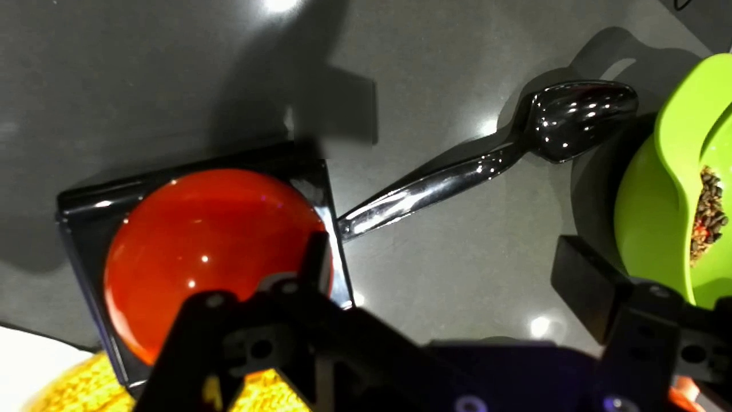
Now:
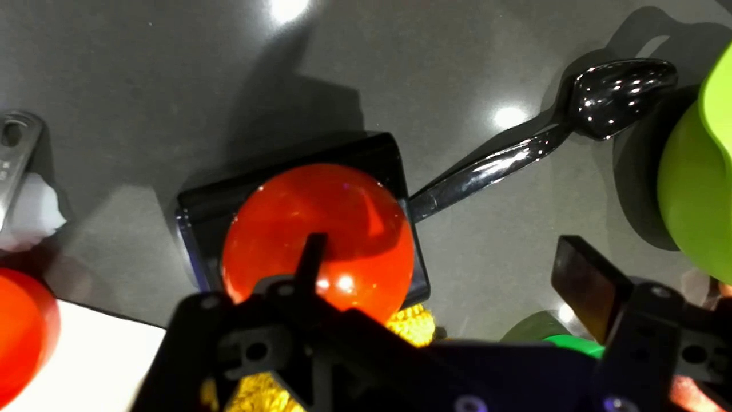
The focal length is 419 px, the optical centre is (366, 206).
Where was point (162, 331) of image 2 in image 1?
[56, 343]
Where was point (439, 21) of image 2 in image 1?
[389, 24]
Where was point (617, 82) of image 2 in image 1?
[573, 105]
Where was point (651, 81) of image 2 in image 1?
[607, 106]
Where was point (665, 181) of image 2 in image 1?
[621, 210]
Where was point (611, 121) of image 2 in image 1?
[565, 145]
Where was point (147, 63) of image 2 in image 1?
[48, 44]
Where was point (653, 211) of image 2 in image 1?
[610, 239]
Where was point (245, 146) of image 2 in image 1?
[162, 144]
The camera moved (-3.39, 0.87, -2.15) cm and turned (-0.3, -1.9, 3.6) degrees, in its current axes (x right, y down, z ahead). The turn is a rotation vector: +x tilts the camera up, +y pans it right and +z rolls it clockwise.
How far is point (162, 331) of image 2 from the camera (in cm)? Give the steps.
In image 1: (56, 343)
Lens distortion: small
Without the rotation = (56, 343) rotated by (0.3, 1.9, -3.6) degrees = (86, 356)
Shift in x = 86 - 162 = -76 px
Pixels from centre = 86 - 366 = -280 px
Depth = (focal length * move right - pixels from centre * move ahead) / shift = (419 * (-3.39) - (-280) * (-2.15)) / (-76) = (-1420.41 - 602) / (-76) = -2022.41 / (-76) = 26.6 cm
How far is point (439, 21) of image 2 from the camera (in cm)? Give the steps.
In image 1: (389, 24)
Lens distortion: small
Without the rotation = (389, 24) rotated by (0.3, 1.9, -3.6) degrees = (391, 20)
Shift in x = 391 - 439 = -48 px
Pixels from centre = 391 - 366 = 25 px
Depth = (focal length * move right - pixels from centre * move ahead) / shift = (419 * (-3.39) - 25 * (-2.15)) / (-48) = (-1420.41 - (-53.75)) / (-48) = -1366.66 / (-48) = 28.5 cm
